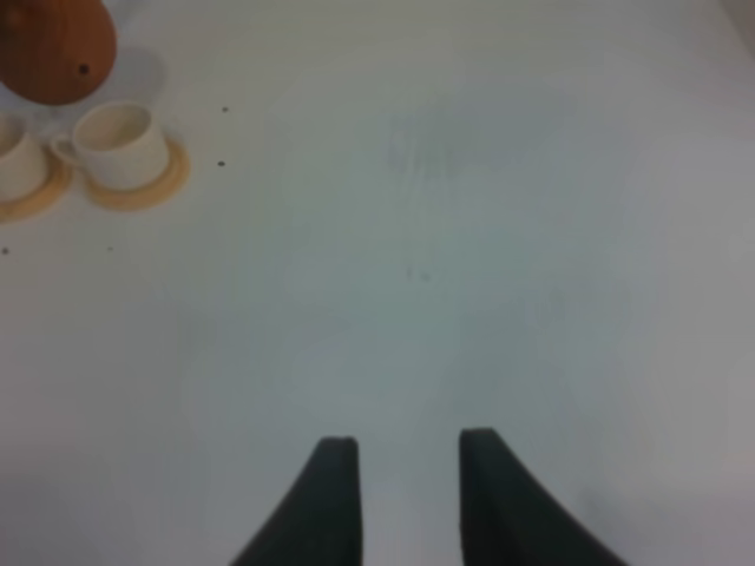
need the TCP aimed at the teapot at (53, 48), camera frame up or down?

up

does the gripper need to shift left to line up with the teapot at (53, 48)
Yes or no?

Yes.

What is the projected distance from the fingertips to the teapot at (53, 48) along the approach direction in millimetres? Just the number.

384

